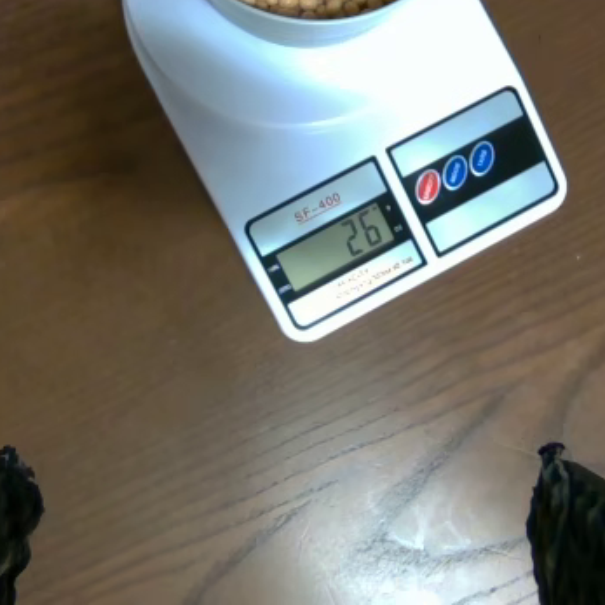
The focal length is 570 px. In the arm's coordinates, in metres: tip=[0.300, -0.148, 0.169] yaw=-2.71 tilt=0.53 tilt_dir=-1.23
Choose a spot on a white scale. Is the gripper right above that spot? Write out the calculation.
White scale: pixel (367, 143)
Spot straight below the gripper: (268, 387)
Offset right in the image ≈ 0.043 m
Offset up in the image ≈ 0.111 m
Image right, in the arm's axes = (cos(yaw), sin(yaw)) = (cos(-2.71), sin(-2.71)) = (-0.908, -0.418)
Image up, in the arm's axes = (-sin(yaw), cos(yaw)) = (0.418, -0.908)
Move = offset right × image right + offset up × image up = 0.043 × (-0.908, -0.418) + 0.111 × (0.418, -0.908) = (0.007, -0.119) m
New position = tip + move = (0.300, -0.148) + (0.007, -0.119) = (0.307, -0.267) m
Length of the move = √(0.007² + (-0.119)²) = 0.119 m
Lined up (within 0.02 m)? 0.119 ≥ 0.02, so no
